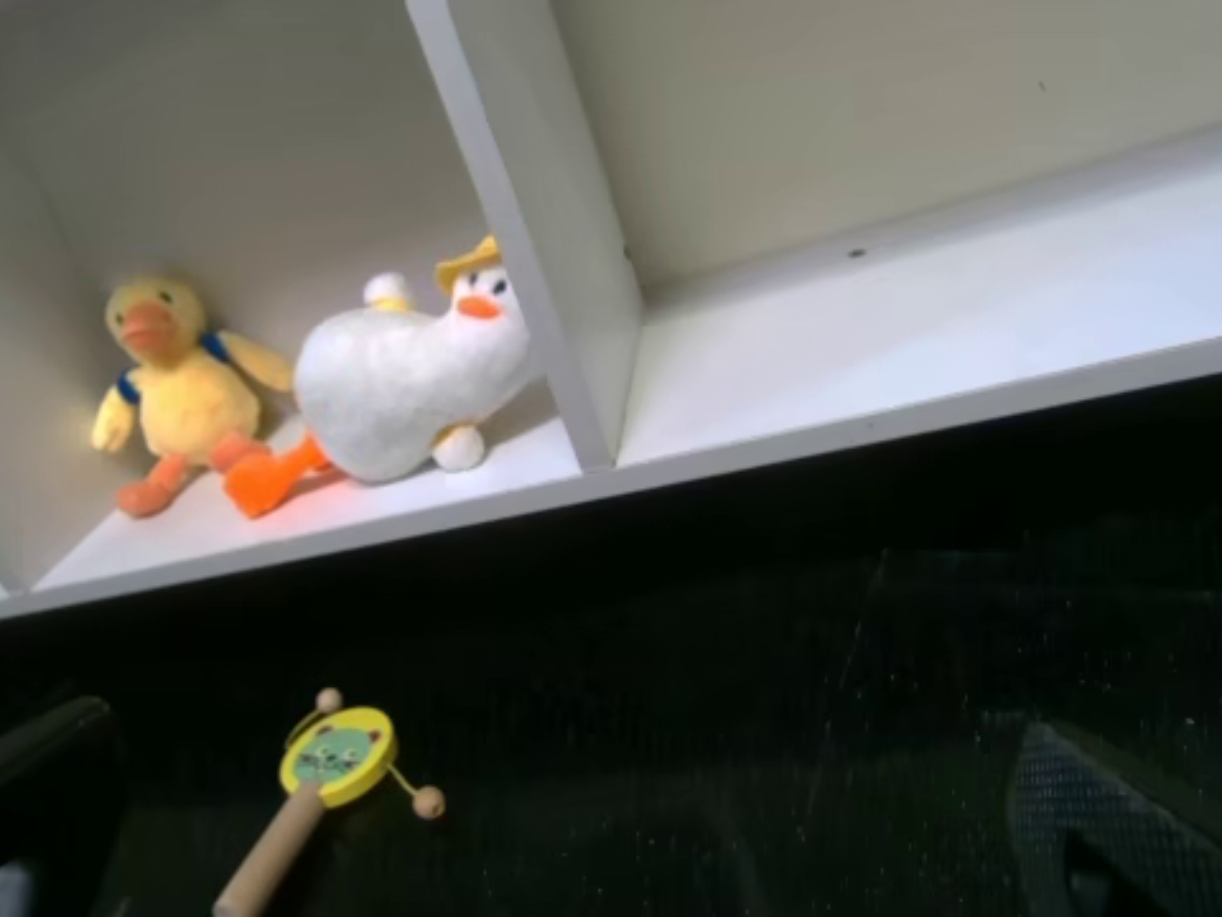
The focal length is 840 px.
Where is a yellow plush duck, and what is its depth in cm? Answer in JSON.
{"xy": [176, 385], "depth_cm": 46.0}
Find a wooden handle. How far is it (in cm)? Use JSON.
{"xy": [273, 852], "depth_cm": 31.4}
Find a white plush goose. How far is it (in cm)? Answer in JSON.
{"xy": [400, 378], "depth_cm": 34.4}
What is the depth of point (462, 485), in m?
0.35
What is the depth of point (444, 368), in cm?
34.2
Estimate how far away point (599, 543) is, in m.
0.44
